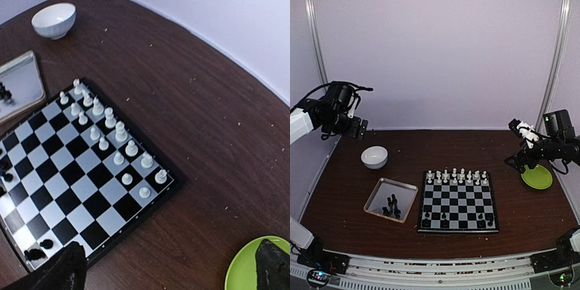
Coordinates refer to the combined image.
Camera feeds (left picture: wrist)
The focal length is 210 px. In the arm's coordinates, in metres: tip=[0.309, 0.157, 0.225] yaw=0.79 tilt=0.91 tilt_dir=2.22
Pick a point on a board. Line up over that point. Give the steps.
Board: at (74, 173)
Where the gripper would land: (146, 249)
Gap right in the image ≈ -0.115 m
Gap up in the image ≈ 0.107 m
Image right, in the arm's axes = (cos(yaw), sin(yaw)) = (cos(0.79), sin(0.79)) = (0.704, 0.710)
Image up, in the arm's axes = (-sin(yaw), cos(yaw)) = (-0.710, 0.704)
Move = gap right · image right + gap up · image up = -0.115 · (0.704, 0.710) + 0.107 · (-0.710, 0.704) = (-0.157, -0.006) m
New position = tip + move = (0.309, 0.157) + (-0.157, -0.006) = (0.152, 0.151) m
Length of the move = √((-0.157)² + (-0.006)²) = 0.157 m
Lined up before the move (within 0.02 m)? 0.157 ≥ 0.02, so no
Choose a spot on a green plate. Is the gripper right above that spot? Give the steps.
Green plate: at (244, 272)
Where the gripper would land: (146, 249)
Gap right in the image ≈ 0.155 m
Gap up in the image ≈ -0.050 m
Image right, in the arm's axes = (cos(yaw), sin(yaw)) = (cos(0.79), sin(0.79)) = (0.704, 0.710)
Image up, in the arm's axes = (-sin(yaw), cos(yaw)) = (-0.710, 0.704)
Move = gap right · image right + gap up · image up = 0.155 · (0.704, 0.710) + (-0.050) · (-0.710, 0.704) = (0.145, 0.075) m
New position = tip + move = (0.309, 0.157) + (0.145, 0.075) = (0.454, 0.232) m
Length of the move = √(0.145² + 0.075²) = 0.163 m
Lined up (within 0.02 m)? 0.163 ≥ 0.02, so no
